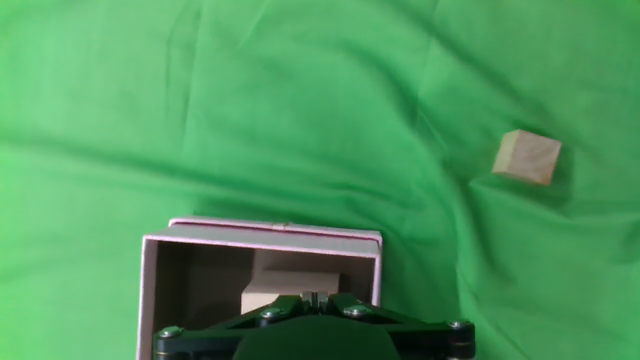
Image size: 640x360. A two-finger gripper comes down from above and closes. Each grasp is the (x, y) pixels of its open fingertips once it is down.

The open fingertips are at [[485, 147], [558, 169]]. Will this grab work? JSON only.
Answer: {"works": true}

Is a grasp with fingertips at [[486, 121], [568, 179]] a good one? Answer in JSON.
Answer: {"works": true}

